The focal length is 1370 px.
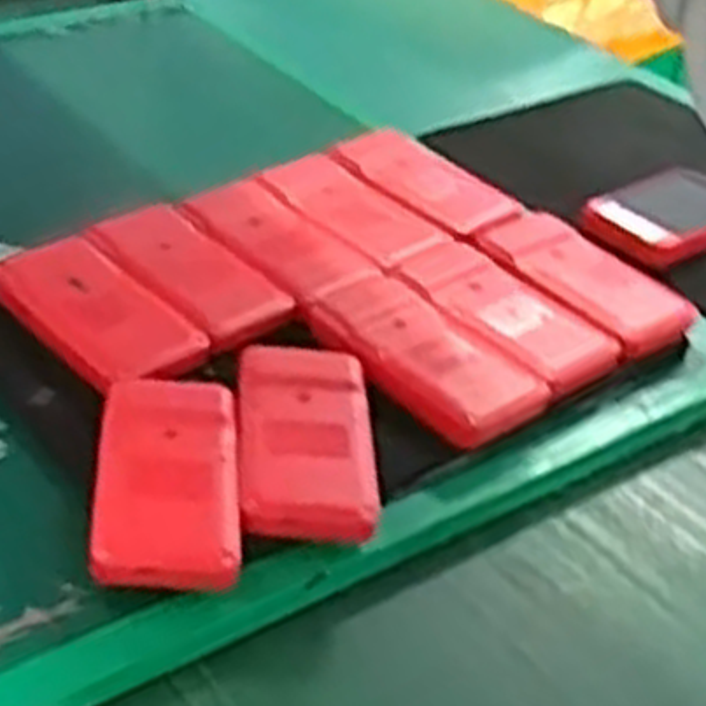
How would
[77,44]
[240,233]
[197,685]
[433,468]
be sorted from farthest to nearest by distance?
[77,44] → [240,233] → [433,468] → [197,685]

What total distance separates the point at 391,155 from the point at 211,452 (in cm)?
33.4

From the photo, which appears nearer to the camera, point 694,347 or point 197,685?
point 197,685

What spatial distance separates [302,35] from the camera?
1387mm

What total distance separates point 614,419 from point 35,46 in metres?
0.584

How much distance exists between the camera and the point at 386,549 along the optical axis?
65.2cm

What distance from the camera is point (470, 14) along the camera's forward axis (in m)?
1.398

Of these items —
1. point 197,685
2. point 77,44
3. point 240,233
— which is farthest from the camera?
point 77,44

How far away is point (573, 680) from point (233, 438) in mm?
179

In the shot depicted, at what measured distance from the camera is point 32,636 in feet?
1.890

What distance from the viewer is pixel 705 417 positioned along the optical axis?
78.5cm

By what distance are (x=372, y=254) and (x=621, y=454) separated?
0.580ft

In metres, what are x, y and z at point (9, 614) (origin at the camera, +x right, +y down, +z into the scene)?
(-0.143, 0.109, 0.579)

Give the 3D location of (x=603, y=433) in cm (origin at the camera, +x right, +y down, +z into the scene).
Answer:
(12.8, 4.0, 74.0)

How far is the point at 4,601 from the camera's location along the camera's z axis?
581mm

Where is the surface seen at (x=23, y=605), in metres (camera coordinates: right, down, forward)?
(-0.138, 0.105, 0.582)

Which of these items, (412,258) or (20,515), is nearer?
(20,515)

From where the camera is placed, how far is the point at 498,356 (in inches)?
29.03

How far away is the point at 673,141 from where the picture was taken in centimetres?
107.1

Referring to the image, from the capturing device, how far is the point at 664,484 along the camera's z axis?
766 mm

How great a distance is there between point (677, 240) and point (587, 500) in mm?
247

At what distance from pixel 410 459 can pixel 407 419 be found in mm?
28

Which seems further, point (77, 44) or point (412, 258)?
point (77, 44)
